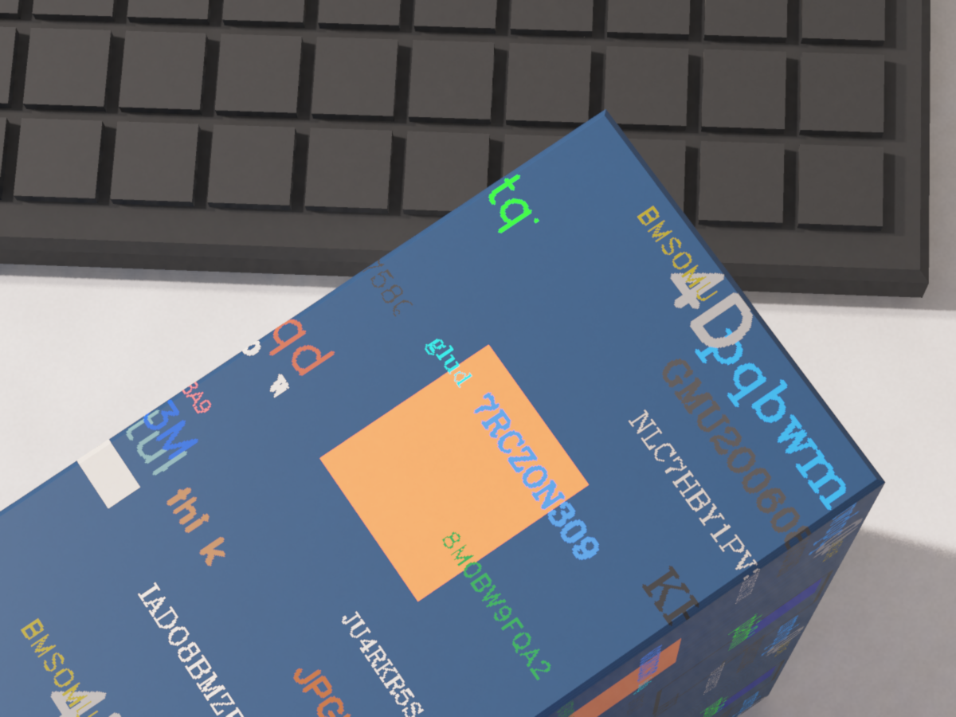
From where the camera is, is point (870, 570) the more distant one compared to point (298, 680)? Answer yes or no.
Yes.
Is point (703, 23) further away from the camera than point (428, 256)? Answer yes or no.
Yes.
How far away from the viewer does point (752, 112) sit? No need to be exact. Say it as you would aloud.
Forty-nine centimetres.
Along the viewing direction, how far away is point (208, 3)? No need to be exact. Say it as you would aloud.
Fifty centimetres.
What's the depth of point (107, 409) in this frame? No need to be exact. Say it as you would aloud.
Forty-nine centimetres.
